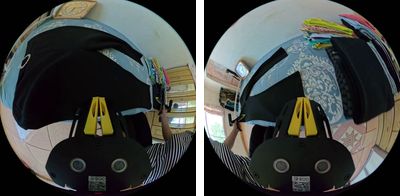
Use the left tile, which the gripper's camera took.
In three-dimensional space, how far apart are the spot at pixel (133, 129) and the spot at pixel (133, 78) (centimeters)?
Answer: 39 cm
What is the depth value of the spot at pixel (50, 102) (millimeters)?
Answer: 172 mm
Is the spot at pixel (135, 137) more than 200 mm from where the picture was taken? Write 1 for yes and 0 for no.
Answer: 1
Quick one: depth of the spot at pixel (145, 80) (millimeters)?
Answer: 564 mm
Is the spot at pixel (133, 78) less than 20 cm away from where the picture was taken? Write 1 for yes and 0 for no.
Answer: 0
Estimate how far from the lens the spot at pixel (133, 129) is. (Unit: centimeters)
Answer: 33 cm
